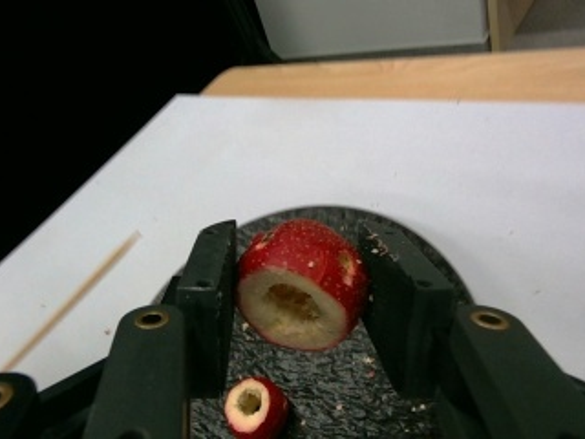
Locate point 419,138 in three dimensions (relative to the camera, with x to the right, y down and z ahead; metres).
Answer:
(0.096, -0.062, 0.309)

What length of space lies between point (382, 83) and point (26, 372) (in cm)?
41.4

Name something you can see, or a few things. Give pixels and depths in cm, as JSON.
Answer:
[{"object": "larger cored fruit chunk", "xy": [298, 282], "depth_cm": 8.9}]

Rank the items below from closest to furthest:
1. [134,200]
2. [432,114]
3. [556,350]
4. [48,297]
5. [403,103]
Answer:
1. [556,350]
2. [432,114]
3. [403,103]
4. [48,297]
5. [134,200]

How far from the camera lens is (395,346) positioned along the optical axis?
0.264 feet

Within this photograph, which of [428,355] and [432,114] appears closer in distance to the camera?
[428,355]

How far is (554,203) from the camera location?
9.03 inches

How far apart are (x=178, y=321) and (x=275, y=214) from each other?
0.22 meters

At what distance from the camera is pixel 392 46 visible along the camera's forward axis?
1516 mm

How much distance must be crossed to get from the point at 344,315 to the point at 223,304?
0.03m

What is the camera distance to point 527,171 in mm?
251

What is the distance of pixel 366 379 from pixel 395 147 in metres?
0.18

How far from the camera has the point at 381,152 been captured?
1.034ft

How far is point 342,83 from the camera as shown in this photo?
0.43 meters

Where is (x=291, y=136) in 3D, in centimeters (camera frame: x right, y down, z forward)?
(-0.2, -8.0, 38.3)

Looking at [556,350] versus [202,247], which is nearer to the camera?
[202,247]

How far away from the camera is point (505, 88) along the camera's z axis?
1.060 ft

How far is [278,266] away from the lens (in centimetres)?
8.9
